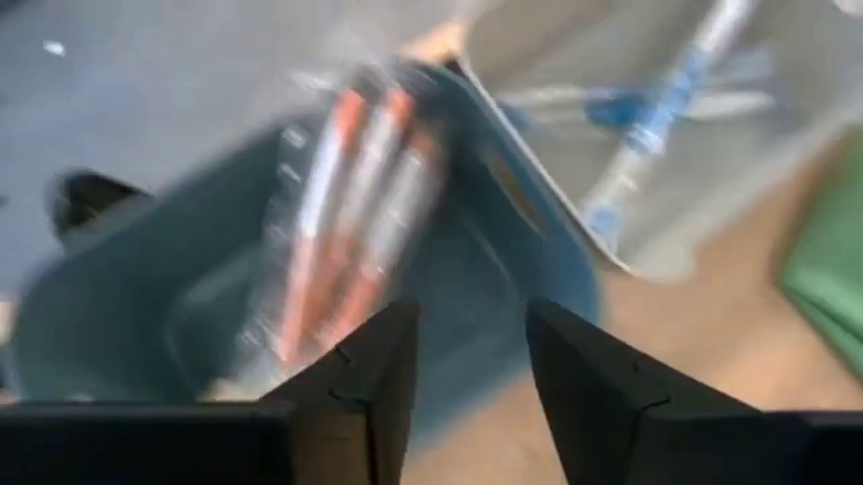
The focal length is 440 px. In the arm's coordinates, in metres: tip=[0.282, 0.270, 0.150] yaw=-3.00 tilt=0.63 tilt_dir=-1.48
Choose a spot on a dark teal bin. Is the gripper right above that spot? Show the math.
Dark teal bin: at (122, 310)
Spot straight below the gripper: (445, 349)
Offset right in the image ≈ -0.145 m
Offset up in the image ≈ 0.015 m
Image right, in the arm's axes = (cos(yaw), sin(yaw)) = (cos(-3.00), sin(-3.00)) = (-0.990, -0.141)
Image up, in the arm's axes = (-sin(yaw), cos(yaw)) = (0.141, -0.990)
Move = offset right × image right + offset up × image up = -0.145 × (-0.990, -0.141) + 0.015 × (0.141, -0.990) = (0.146, 0.006) m
Goal = tip + move = (0.282, 0.270) + (0.146, 0.006) = (0.428, 0.276) m
Distance to move = √(0.146² + 0.006²) = 0.146 m
Lined up (within 0.02 m)? 0.146 ≥ 0.02, so no
